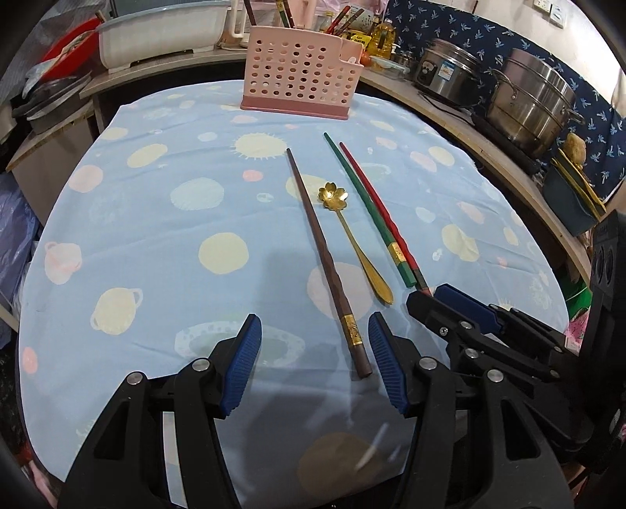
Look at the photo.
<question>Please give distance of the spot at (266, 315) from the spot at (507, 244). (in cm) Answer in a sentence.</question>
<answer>Measured in 3D, the distance from the spot at (266, 315) to the spot at (507, 244) is 31.9 cm.</answer>
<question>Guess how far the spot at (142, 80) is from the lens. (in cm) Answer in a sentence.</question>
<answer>In camera coordinates, the spot at (142, 80) has a depth of 37.7 cm.</answer>
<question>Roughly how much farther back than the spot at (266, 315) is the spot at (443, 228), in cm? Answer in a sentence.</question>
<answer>Relative to the camera, the spot at (443, 228) is deeper than the spot at (266, 315) by 8.9 cm.</answer>
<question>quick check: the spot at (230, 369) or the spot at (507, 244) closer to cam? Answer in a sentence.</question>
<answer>Out of the spot at (230, 369) and the spot at (507, 244), closest to the camera is the spot at (230, 369).</answer>
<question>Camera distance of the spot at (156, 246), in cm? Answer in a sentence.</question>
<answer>The distance from the camera to the spot at (156, 246) is 15.0 cm.</answer>
